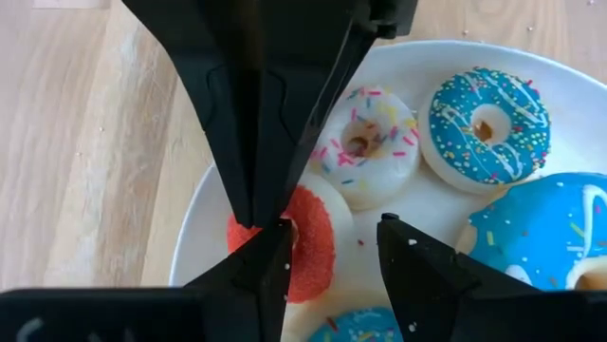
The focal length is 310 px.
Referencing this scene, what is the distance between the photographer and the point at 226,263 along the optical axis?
0.227ft

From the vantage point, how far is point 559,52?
0.134 meters

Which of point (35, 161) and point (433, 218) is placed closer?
point (433, 218)

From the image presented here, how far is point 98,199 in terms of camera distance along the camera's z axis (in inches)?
5.41

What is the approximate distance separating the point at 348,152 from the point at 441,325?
6.6cm

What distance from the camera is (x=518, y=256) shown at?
0.087 meters

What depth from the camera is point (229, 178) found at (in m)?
0.083

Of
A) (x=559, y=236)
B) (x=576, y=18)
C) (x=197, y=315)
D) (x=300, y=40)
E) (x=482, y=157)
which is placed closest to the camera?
(x=197, y=315)

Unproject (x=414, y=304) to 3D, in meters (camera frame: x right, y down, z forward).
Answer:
(0.028, 0.033, 0.078)

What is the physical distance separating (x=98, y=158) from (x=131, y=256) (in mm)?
49

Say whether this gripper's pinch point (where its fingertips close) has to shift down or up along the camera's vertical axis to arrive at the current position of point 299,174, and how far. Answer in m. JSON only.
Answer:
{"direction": "up", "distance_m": 0.018}

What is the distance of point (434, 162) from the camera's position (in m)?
0.113

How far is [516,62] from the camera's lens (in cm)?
11.5

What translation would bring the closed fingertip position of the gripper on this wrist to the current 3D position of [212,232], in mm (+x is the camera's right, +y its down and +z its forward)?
(-45, 4, 6)

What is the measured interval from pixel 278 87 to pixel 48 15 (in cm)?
17.1

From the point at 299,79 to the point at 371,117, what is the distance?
0.056m

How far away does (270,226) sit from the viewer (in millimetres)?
93

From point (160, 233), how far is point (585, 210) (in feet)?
0.493

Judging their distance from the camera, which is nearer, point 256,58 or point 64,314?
point 64,314

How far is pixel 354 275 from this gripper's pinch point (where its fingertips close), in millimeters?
19

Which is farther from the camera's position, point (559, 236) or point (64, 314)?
point (559, 236)

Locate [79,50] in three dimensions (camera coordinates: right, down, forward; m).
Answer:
(-0.115, -0.062, 0.155)

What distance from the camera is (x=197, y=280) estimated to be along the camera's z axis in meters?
0.062

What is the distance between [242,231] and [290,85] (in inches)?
2.06

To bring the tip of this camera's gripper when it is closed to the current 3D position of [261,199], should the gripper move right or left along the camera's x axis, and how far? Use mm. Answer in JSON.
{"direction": "left", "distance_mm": 23}

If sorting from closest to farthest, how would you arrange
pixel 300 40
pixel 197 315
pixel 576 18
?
pixel 197 315, pixel 300 40, pixel 576 18

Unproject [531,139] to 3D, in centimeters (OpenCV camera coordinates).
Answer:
(8.0, -1.2, 10.8)
